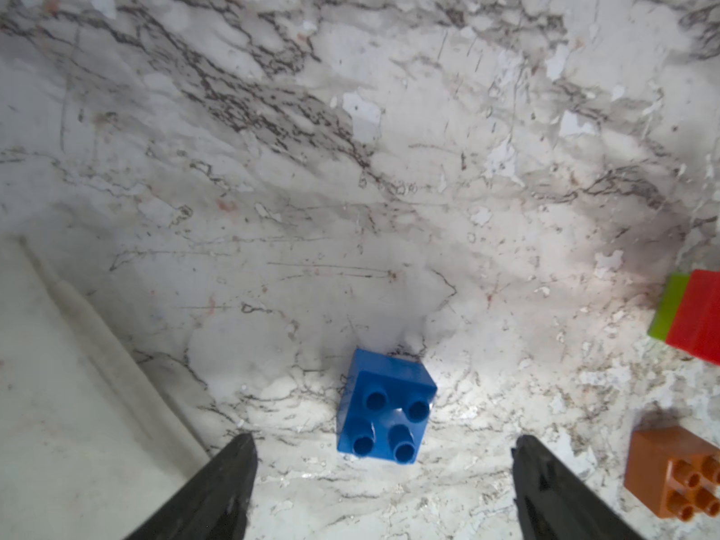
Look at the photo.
| point-to-point distance the surface at x=704, y=451–the surface at x=227, y=26 | 26.4 centimetres. |
| measured distance the surface at x=460, y=189 to the surface at x=428, y=290 | 4.1 centimetres. |
| est. distance the surface at x=275, y=72 to the surface at x=195, y=502 | 12.2 centimetres. |
| viewer distance to the surface at x=561, y=123 | 12.1 centimetres. |
| the surface at x=275, y=72 range from camera | 11.1 centimetres. |
